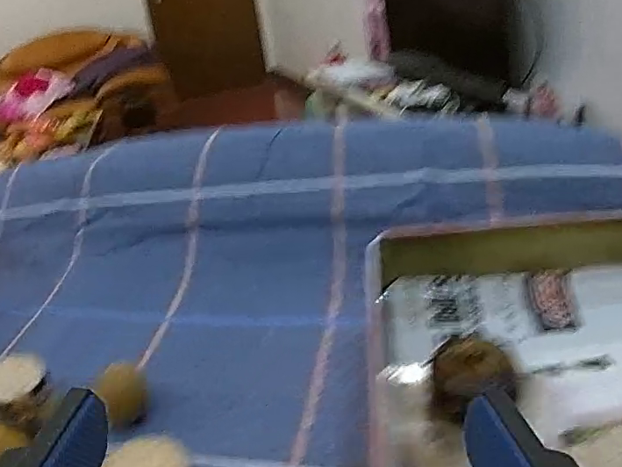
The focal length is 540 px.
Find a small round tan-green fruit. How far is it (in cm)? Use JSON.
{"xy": [118, 384], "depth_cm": 22.1}
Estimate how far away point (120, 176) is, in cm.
36.1
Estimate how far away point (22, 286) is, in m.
0.341
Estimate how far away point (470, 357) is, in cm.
19.4
